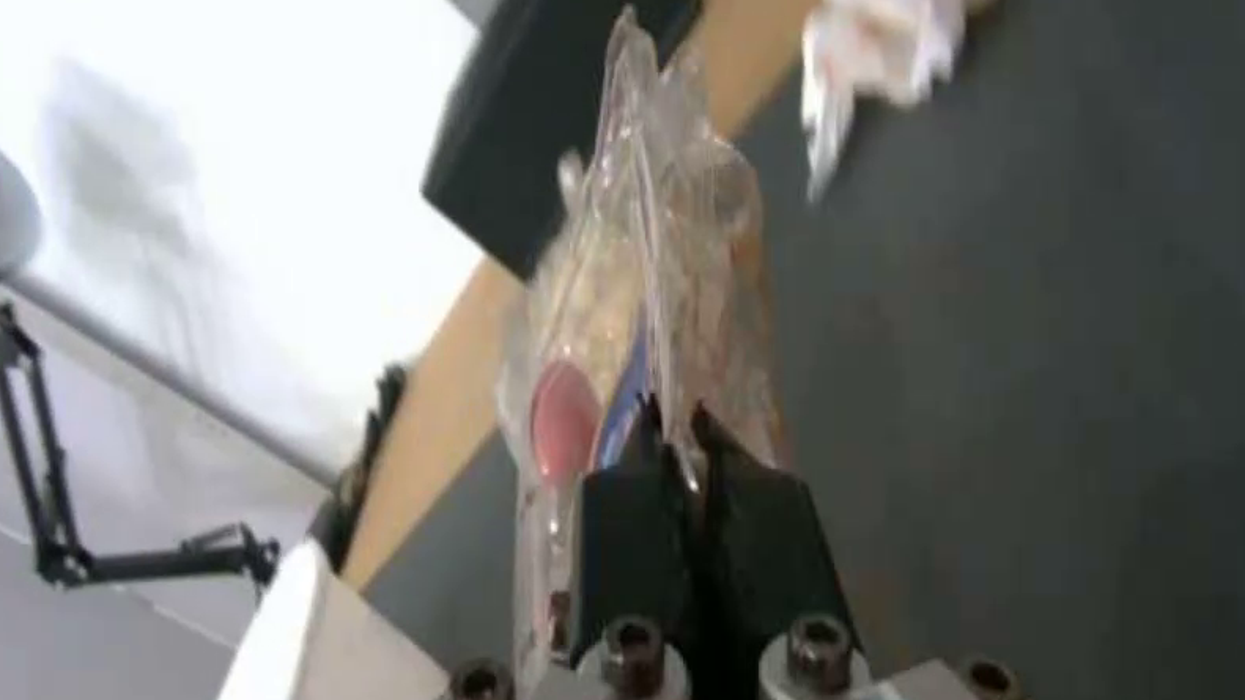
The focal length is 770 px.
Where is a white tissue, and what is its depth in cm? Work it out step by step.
Position in the image: (883, 36)
Edges: (822, 0), (951, 71)
Size in pixels = √((951 − 822)² + (71 − 0)²) = 147 px
Physical size ≈ 5.0 cm
Depth = focal length × physical size ÷ size in pixels = 770 × 5.0 ÷ 147 = 26.2 cm
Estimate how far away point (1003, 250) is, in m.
0.222
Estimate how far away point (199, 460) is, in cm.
95.4
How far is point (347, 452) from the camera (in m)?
0.979
